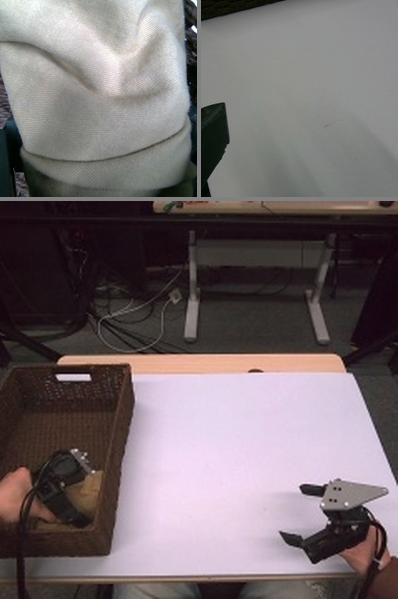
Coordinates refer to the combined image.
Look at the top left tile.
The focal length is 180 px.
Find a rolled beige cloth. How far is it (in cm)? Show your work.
Pixel: (92, 92)
Opposite edges: (8, 99), (189, 99)
Span in the image = 189 - 8 = 181 px
True span: about 6.7 cm
Distance = focal length * true span / span in the image = 180 * 6.7 / 181 = 6.7 cm
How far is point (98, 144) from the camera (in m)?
0.063
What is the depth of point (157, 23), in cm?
6.2
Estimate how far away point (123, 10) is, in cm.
5.9
